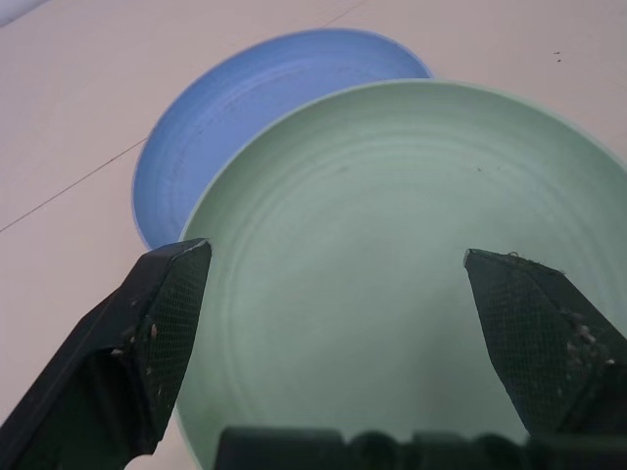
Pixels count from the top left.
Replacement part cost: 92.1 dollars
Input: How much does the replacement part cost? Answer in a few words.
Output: 92.1 dollars
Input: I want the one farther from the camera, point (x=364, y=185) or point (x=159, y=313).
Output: point (x=364, y=185)
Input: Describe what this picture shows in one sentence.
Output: A gripper with two dark jaws is positioned over a green plate that partly overlaps a blue plate on a pale surface.
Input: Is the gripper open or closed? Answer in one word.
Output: Open
